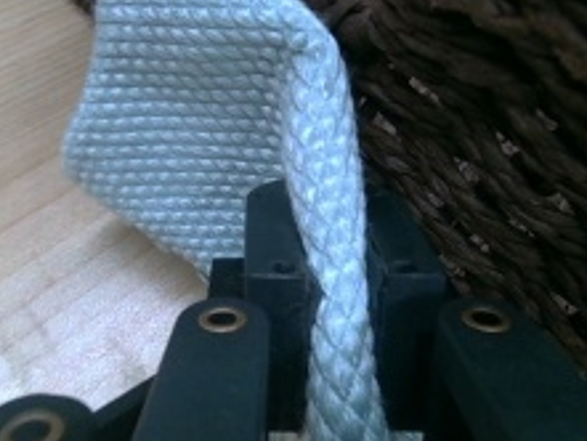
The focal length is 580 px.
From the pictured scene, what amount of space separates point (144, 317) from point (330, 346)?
0.235ft

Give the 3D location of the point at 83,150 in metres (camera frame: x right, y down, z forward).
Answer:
(-0.042, -0.014, 0.112)

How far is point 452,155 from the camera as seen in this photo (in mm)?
109

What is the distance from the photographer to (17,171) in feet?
0.481

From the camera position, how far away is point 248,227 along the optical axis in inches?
3.56

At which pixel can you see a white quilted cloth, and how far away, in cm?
[208,110], 10.3 cm

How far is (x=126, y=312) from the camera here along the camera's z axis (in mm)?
138

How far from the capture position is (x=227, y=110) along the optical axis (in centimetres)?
10.2

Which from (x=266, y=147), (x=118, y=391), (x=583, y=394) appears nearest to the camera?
(x=583, y=394)

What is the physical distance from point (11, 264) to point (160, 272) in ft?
0.119

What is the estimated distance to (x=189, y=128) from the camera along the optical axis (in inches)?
4.18

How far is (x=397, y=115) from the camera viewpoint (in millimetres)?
96

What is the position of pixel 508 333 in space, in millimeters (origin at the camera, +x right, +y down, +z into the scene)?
(26, 14, 72)

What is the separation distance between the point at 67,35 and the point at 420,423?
5.68 inches

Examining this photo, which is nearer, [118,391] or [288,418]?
[288,418]

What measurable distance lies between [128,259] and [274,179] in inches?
2.08

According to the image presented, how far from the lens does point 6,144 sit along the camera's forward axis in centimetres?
14.9

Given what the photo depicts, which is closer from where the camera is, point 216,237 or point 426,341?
point 426,341
